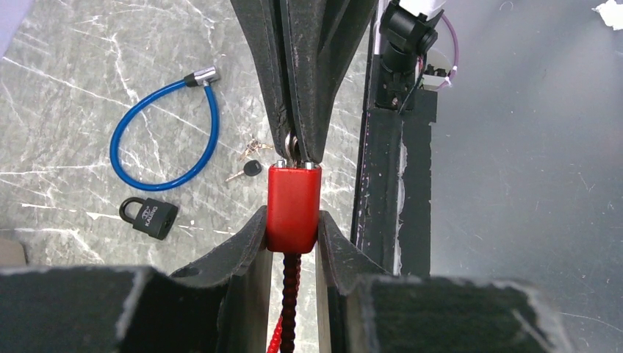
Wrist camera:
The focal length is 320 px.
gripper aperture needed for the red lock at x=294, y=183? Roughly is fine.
about 2 centimeters
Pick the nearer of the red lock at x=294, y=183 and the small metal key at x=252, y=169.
the red lock
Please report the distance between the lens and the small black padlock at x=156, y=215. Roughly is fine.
about 49 centimeters
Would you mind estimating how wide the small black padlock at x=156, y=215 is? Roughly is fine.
about 5 centimeters
